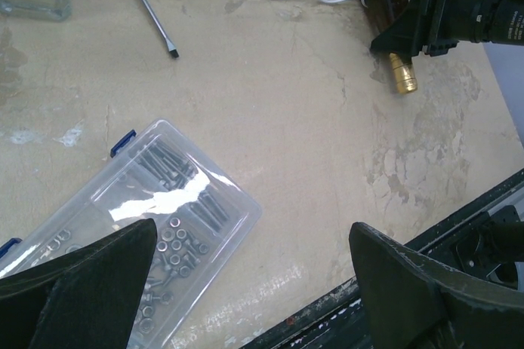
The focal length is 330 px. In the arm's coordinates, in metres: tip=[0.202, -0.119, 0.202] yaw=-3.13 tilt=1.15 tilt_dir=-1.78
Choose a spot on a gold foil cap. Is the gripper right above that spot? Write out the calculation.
Gold foil cap: at (403, 67)
Going straight down, the gripper lands at: (175, 242)
Error right in the image ≈ 0.305 m
Error up in the image ≈ 0.260 m
Image right, in the arm's axes = (cos(yaw), sin(yaw)) = (cos(-3.13), sin(-3.13)) = (-1.000, -0.012)
Image up, in the arm's axes = (-sin(yaw), cos(yaw)) = (0.012, -1.000)
Move = error right × image right + error up × image up = 0.305 × (-1.000, -0.012) + 0.260 × (0.012, -1.000) = (-0.302, -0.264) m
New position = tip + move = (0.202, -0.119) + (-0.302, -0.264) = (-0.100, -0.383) m
Length of the move = √((-0.302)² + (-0.264)²) = 0.401 m
Lined up (within 0.02 m)? 0.401 ≥ 0.02, so no
